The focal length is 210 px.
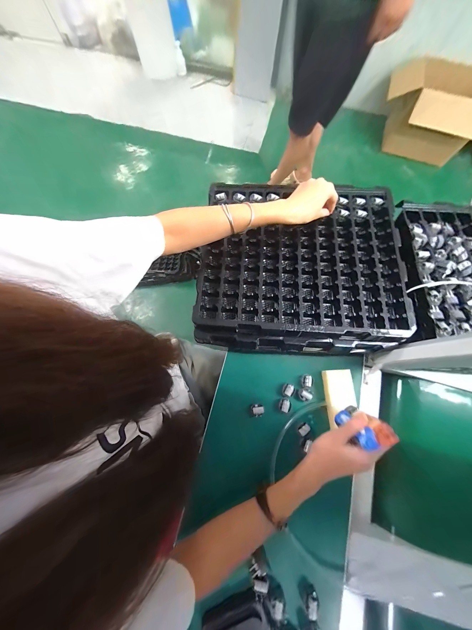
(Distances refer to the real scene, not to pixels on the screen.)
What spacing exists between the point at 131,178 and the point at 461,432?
2.113 metres

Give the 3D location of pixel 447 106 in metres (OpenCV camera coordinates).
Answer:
(1.343, -1.327, 1.334)

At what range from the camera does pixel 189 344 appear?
0.594 metres

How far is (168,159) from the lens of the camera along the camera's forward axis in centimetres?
152.5

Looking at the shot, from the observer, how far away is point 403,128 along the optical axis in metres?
1.555

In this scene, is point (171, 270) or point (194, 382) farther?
point (171, 270)

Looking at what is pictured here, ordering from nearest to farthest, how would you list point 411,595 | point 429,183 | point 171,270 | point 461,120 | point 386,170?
point 411,595 < point 171,270 < point 461,120 < point 429,183 < point 386,170

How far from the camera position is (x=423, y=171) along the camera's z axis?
168.2 centimetres

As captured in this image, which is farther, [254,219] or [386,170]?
[386,170]

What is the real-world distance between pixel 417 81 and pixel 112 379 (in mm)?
2315

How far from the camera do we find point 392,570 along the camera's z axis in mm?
357

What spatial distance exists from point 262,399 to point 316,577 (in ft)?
0.974

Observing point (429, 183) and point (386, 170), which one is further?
point (386, 170)

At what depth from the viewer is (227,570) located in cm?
30.3

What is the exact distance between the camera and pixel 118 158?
1.722 meters

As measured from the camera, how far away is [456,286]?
41.4 centimetres

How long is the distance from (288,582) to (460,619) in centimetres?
26.6

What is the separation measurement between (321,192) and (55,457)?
0.513 meters

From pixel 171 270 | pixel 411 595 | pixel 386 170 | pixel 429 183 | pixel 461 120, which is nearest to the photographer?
pixel 411 595

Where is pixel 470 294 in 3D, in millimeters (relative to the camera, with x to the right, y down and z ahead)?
(457, -40, 410)

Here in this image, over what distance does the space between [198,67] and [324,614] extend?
306.1cm

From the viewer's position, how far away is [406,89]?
1.387 m

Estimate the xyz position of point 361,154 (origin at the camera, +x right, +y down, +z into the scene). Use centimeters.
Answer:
(111.0, -141.9, 185.4)
